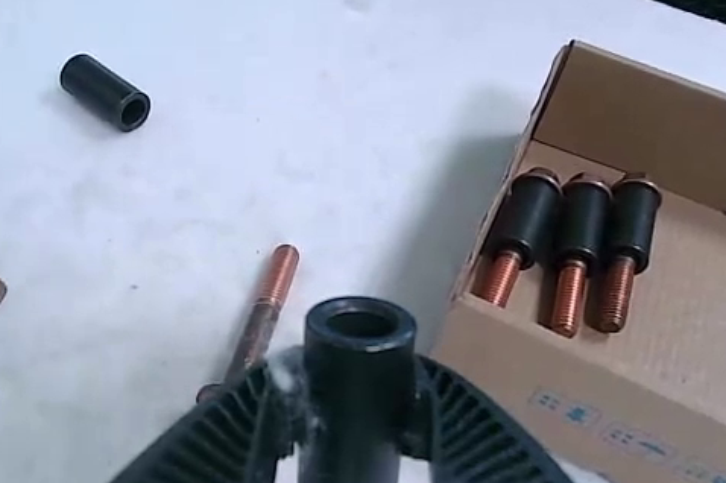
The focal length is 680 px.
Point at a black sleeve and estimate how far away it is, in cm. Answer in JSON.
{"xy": [359, 426], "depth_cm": 12.1}
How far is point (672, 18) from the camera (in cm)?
36.1
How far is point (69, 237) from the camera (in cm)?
23.6
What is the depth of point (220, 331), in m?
0.221
